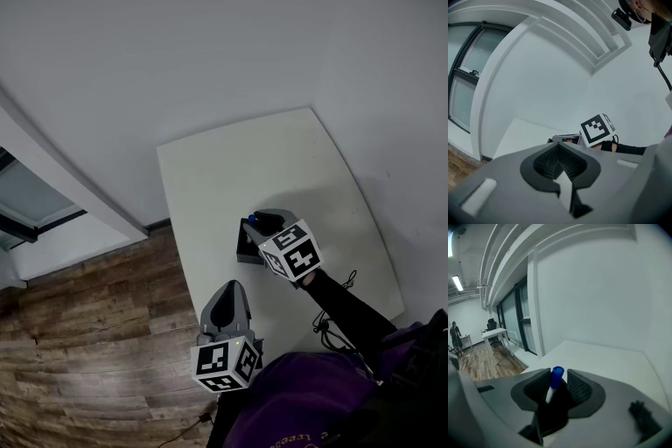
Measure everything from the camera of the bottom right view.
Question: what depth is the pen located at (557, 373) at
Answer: 99 mm

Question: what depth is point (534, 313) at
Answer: 619 mm

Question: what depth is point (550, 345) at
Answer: 703 mm

